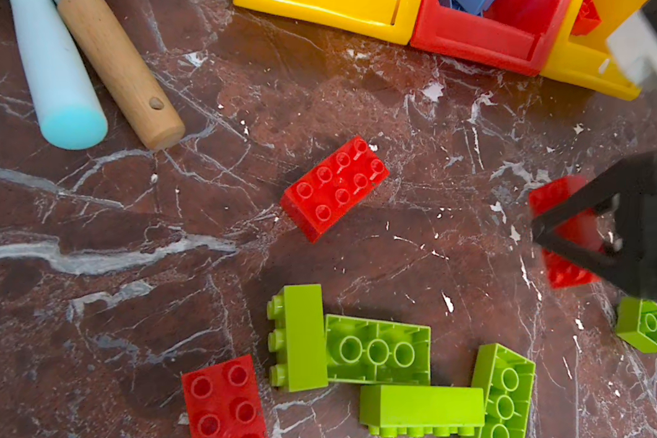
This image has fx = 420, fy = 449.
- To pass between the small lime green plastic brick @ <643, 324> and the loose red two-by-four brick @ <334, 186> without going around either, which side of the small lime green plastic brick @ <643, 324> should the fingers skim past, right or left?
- Left
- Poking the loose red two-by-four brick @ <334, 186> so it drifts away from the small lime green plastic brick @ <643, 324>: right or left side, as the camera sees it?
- Right
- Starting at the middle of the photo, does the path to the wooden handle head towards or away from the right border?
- Away from
